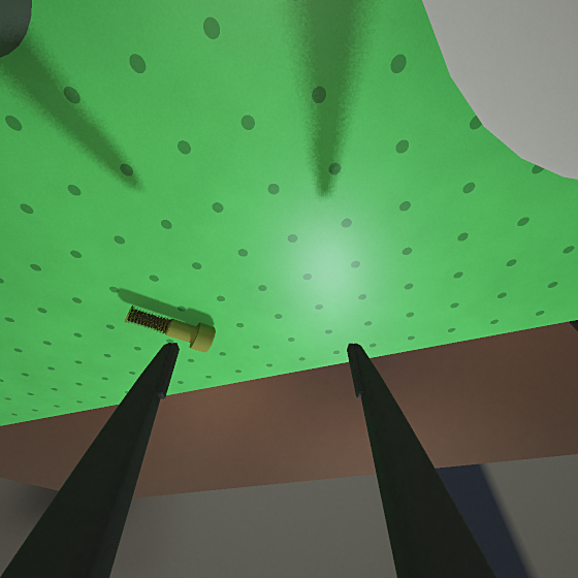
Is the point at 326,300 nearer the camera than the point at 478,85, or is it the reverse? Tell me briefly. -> The point at 478,85, by the look of it.
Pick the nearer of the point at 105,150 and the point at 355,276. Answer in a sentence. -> The point at 105,150 is closer.
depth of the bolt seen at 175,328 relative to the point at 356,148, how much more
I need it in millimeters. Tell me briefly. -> 64 millimetres behind.
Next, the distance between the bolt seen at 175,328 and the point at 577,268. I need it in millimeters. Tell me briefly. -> Roughly 252 millimetres.
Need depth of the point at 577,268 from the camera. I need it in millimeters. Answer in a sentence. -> The point at 577,268 sits about 171 millimetres away.
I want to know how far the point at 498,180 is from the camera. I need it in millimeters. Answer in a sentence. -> The depth is 132 millimetres.
